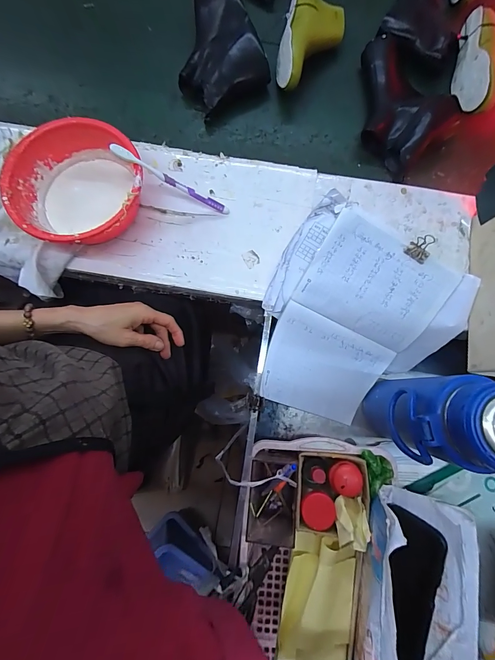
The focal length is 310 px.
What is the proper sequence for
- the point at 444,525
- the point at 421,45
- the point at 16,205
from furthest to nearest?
the point at 421,45 → the point at 16,205 → the point at 444,525

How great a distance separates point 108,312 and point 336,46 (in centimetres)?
65.8

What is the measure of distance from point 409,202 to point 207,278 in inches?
14.13

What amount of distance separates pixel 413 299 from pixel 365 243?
0.115m

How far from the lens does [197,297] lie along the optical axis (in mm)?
533

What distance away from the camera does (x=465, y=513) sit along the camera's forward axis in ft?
1.350

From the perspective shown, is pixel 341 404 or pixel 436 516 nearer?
pixel 436 516

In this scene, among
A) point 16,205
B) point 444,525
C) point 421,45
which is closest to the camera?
point 444,525

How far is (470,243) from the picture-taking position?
484mm

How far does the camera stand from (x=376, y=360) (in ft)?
1.705

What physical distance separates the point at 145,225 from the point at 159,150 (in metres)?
0.144

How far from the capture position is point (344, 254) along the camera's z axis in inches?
17.93

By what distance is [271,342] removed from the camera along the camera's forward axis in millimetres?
486

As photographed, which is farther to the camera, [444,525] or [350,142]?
[350,142]

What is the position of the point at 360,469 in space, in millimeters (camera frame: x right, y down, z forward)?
(167, 201, 470)

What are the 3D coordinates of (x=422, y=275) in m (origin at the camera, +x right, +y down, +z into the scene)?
(0.263, -0.083, 0.453)

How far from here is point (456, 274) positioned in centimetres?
44.7

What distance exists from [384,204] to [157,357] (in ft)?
1.483

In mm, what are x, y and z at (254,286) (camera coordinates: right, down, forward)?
(12, -70, 491)

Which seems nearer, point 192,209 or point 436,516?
point 436,516

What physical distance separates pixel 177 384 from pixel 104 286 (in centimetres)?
21.8

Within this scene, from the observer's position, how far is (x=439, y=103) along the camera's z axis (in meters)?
0.511

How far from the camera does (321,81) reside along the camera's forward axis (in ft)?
1.885
